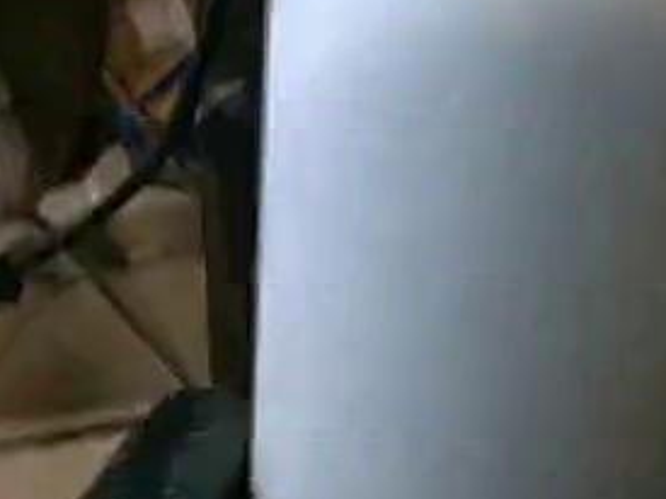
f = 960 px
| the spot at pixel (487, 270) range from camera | 2.0 inches |
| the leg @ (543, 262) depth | 2.0 inches |
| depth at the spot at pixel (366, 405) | 2.3 inches |
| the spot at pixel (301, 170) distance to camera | 2.3 inches |
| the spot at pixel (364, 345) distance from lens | 2.2 inches |
